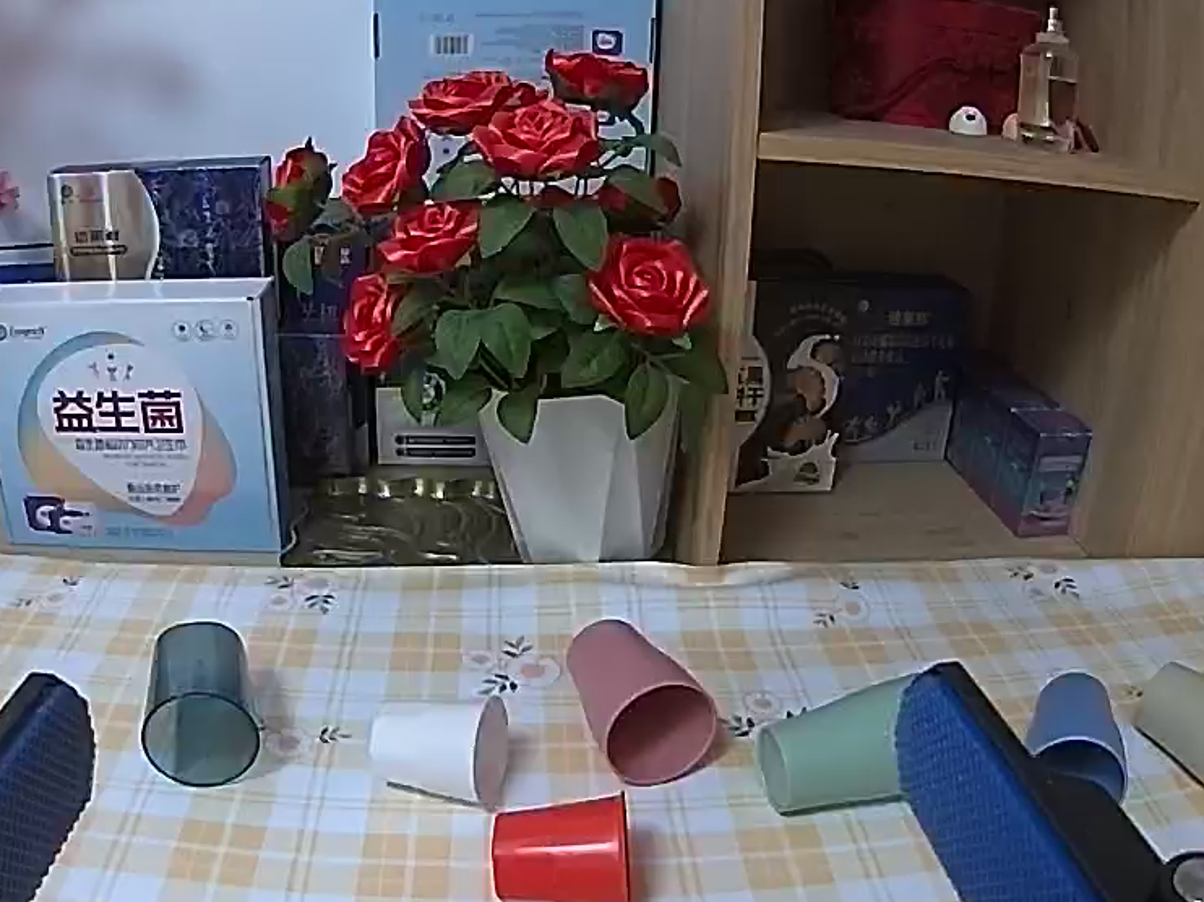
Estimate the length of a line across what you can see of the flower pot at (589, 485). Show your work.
Physical size ≈ 13.3 cm
Edges: (498, 477), (669, 477)
Size in the image = 669 - 498 = 171 px
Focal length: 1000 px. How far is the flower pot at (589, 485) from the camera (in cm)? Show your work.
Depth = focal length · physical size / size in the image = 1000 · 13.3 / 171 = 77.8 cm
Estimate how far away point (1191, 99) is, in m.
0.65
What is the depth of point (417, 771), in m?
0.52
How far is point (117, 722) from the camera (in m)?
0.59
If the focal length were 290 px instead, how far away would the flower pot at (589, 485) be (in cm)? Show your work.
Depth = focal length · physical size / size in the image = 290 · 13.3 / 171 = 22.6 cm
